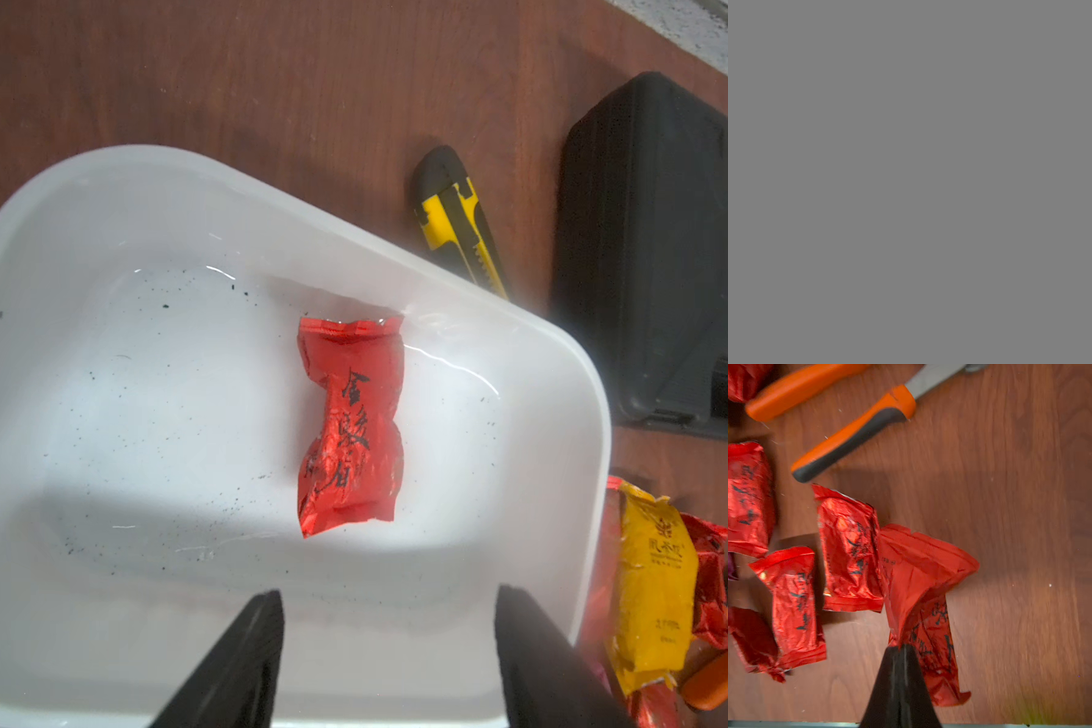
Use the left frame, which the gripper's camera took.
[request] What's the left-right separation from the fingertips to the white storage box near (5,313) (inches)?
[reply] Left 4.7 inches.
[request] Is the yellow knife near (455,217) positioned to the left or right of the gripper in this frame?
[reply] Right.
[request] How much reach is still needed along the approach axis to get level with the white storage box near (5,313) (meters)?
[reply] 0.057 meters.
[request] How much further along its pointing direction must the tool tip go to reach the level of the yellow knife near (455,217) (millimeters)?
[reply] 181 millimeters.
